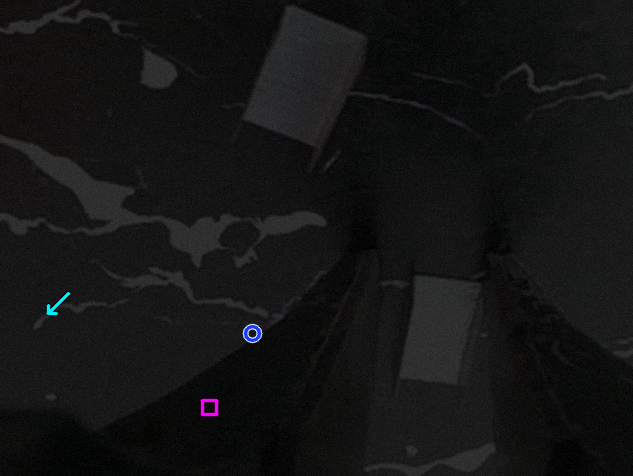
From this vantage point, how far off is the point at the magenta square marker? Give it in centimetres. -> Somewhere near 8.5 centimetres.
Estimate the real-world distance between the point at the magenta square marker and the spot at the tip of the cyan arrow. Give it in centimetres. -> Roughly 9.0 centimetres in a straight line.
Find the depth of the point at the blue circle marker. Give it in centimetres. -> About 16.4 centimetres from the camera.
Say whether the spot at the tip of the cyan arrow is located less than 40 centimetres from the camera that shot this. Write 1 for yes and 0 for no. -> 1
